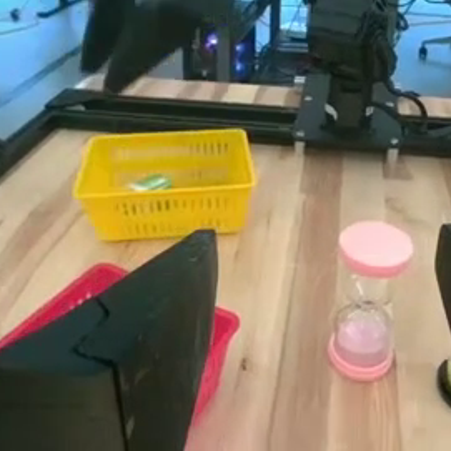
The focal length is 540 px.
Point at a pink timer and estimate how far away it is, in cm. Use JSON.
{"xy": [375, 243], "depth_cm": 32.2}
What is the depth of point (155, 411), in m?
0.069
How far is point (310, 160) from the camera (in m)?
0.612
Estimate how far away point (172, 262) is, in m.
0.087
